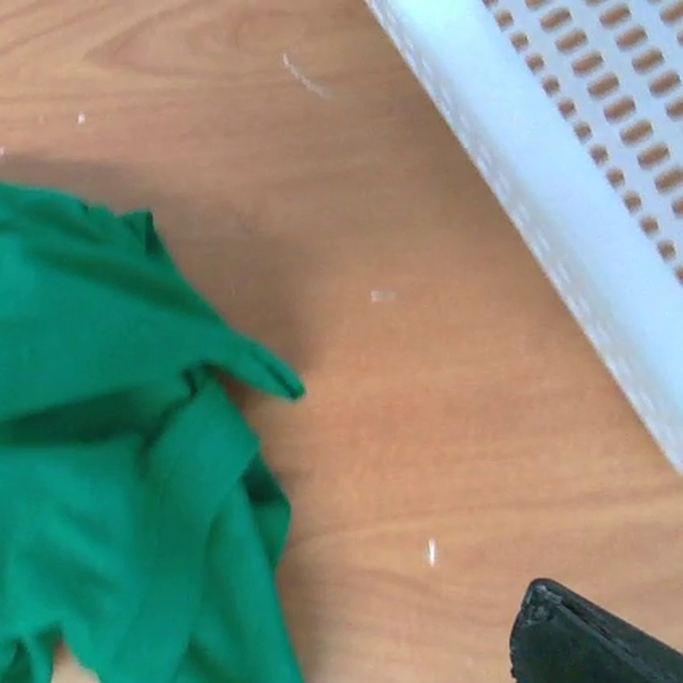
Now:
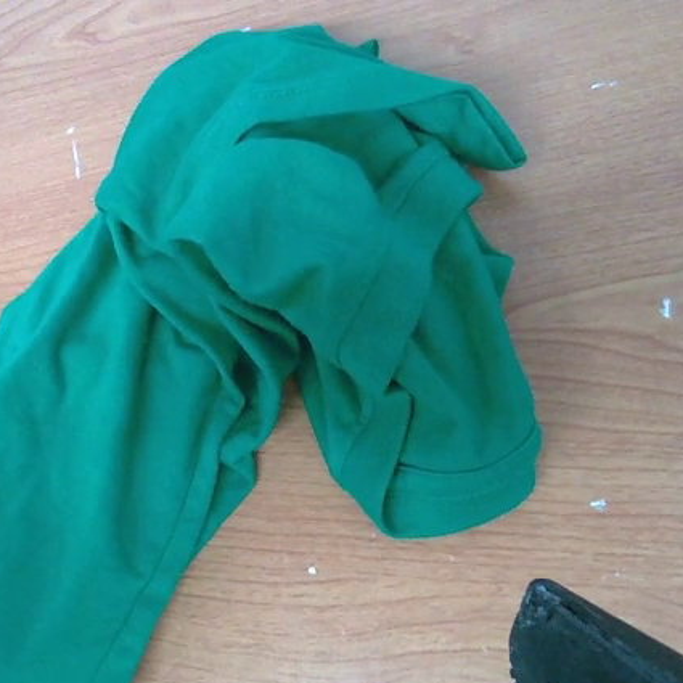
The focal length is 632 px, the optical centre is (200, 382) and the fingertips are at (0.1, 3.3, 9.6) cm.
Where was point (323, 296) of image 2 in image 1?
[82, 637]
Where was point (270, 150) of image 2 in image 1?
[4, 473]
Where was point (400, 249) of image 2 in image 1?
[167, 561]
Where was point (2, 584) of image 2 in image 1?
out of view
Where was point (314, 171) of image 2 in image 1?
[60, 488]
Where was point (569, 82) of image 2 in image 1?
[349, 287]
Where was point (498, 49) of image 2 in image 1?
[281, 233]
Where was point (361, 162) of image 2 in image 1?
[124, 427]
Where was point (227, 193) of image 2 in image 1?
out of view
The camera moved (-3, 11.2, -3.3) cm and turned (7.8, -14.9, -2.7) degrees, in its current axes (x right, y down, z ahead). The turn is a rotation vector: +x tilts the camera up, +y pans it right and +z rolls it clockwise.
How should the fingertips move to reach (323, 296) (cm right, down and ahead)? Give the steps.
In image 1: (82, 637)
Lens distortion: small
With the camera's turn undone = (82, 637) rotated by (-7.8, 14.9, 2.7) degrees = (231, 736)
Parallax in y = 736 - 296 = 440 px
Pixels from centre = 736 - 382 = 354 px
Depth = (focal length * move down - pixels from centre * move ahead) / parallax = (632 * 11.2 - 354 * (-3.3)) / 440 = (7078.4 - (-1168.2)) / 440 = 8246.6 / 440 = 18.7 cm
Right of the camera = (x - centre x) * depth / focal length = (323 - 200) * 18.7 / 632 = 3.6 cm
Down from the camera = (y - centre y) * depth / focal length = (296 - 382) * 18.7 / 632 = -2.5 cm
From the fingertips = (right, down, depth) - fingertips = (3.6, -2.5, 18.7) - (0.1, 3.3, 9.6) = (3.5, -5.8, 9.1) cm
Would the fingertips close on that exact spot? no
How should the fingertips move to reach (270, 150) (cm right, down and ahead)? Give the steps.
In image 1: (4, 473)
Lens distortion: small
With the camera's turn undone = (4, 473) rotated by (-7.8, 14.9, 2.7) degrees = (166, 552)
Parallax in y = 552 - 150 = 402 px
Pixels from centre = 552 - 382 = 170 px
Depth = (focal length * move down - pixels from centre * move ahead) / parallax = (632 * 11.2 - 170 * (-3.3)) / 402 = (7078.4 - (-561)) / 402 = 7639.4 / 402 = 19.0 cm
Right of the camera = (x - centre x) * depth / focal length = (270 - 200) * 19.0 / 632 = 2.1 cm
Down from the camera = (y - centre y) * depth / focal length = (150 - 382) * 19.0 / 632 = -7.0 cm
From the fingertips = (right, down, depth) - fingertips = (2.1, -7.0, 19.0) - (0.1, 3.3, 9.6) = (2.0, -10.3, 9.4) cm
Would the fingertips close on that exact spot? no
